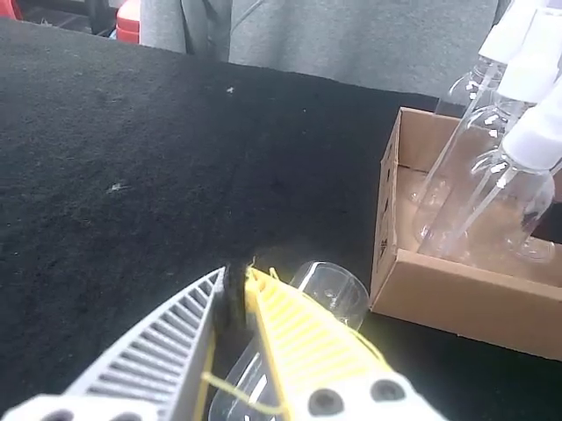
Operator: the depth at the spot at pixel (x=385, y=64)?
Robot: 62.5 cm
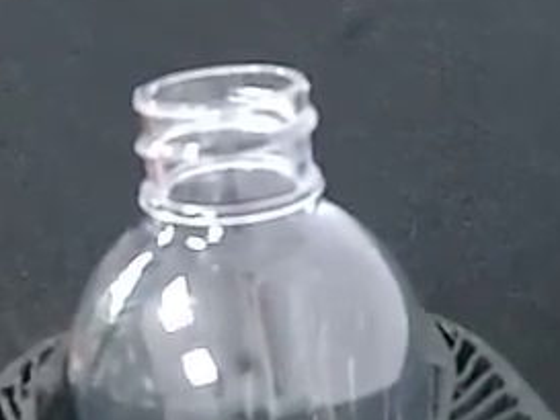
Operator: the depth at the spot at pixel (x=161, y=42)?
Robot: 35.6 cm
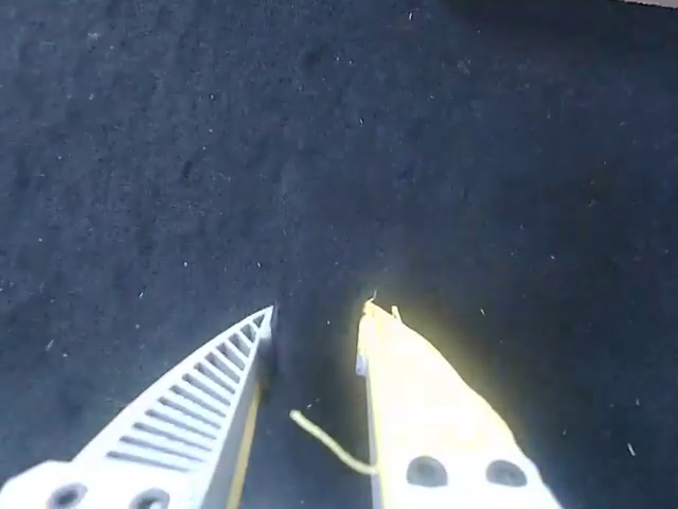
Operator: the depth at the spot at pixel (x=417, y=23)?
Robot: 18.5 cm
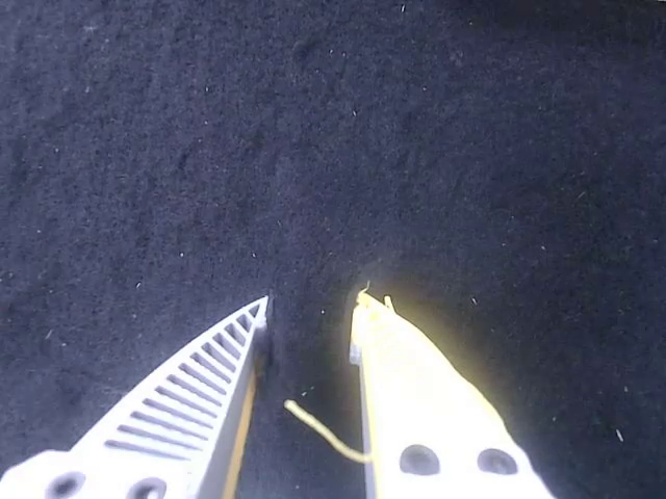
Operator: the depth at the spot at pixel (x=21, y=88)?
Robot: 18.7 cm
